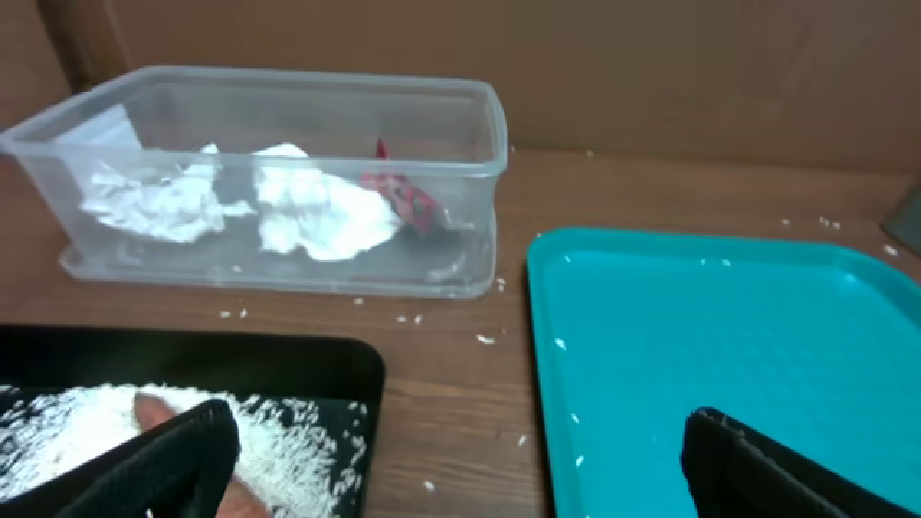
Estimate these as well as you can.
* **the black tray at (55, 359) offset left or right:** left by 9 in
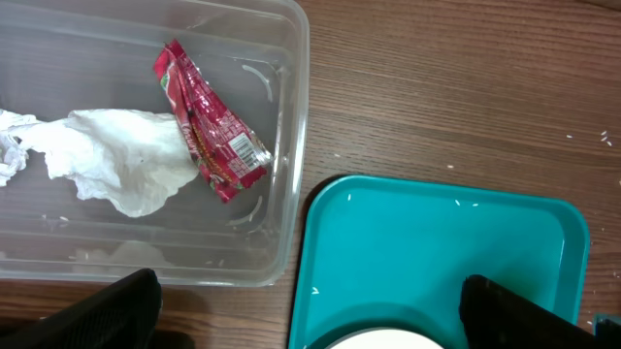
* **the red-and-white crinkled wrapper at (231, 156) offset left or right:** left by 3 in
